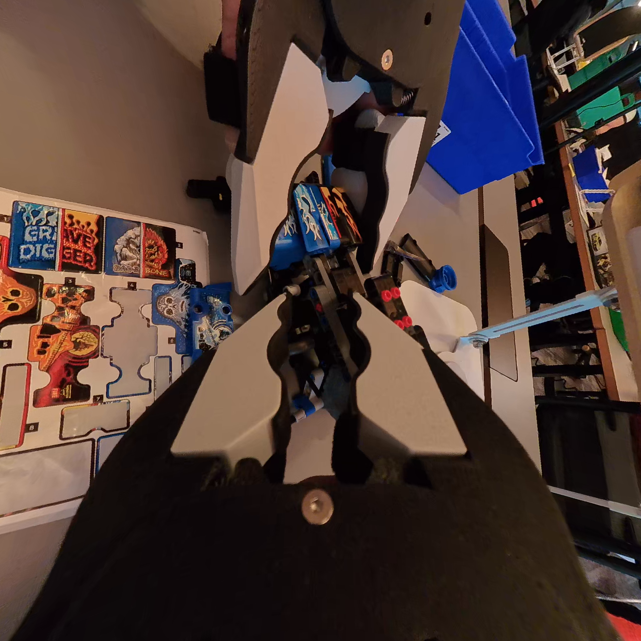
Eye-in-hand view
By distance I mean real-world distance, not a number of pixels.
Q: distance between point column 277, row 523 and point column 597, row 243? 2085 mm.
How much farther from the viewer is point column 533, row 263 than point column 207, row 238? 1792 mm.
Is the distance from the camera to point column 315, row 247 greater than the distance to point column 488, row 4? Nope.
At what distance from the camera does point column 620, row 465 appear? 896 mm.
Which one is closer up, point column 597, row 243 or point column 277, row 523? Point column 277, row 523.
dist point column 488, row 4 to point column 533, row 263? 2085 mm.
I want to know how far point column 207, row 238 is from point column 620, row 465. 1400 mm.
